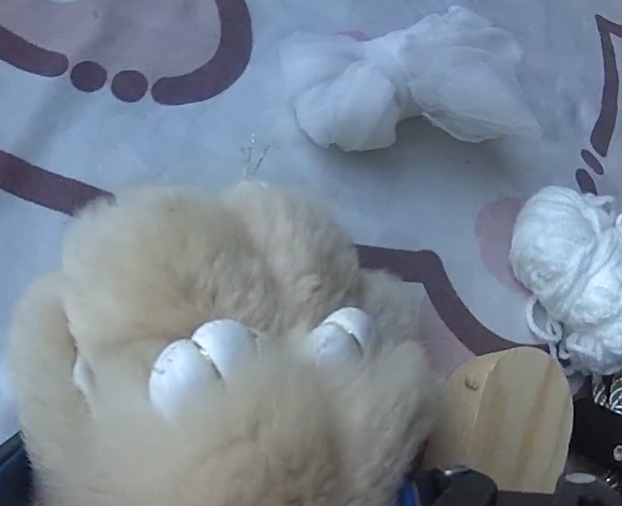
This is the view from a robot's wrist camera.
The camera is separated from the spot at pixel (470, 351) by 7.8 in.
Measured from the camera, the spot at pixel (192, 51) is 7.7 in away.
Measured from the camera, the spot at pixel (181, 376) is 4.0 in away.
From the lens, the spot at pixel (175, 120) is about 7.3 in away.
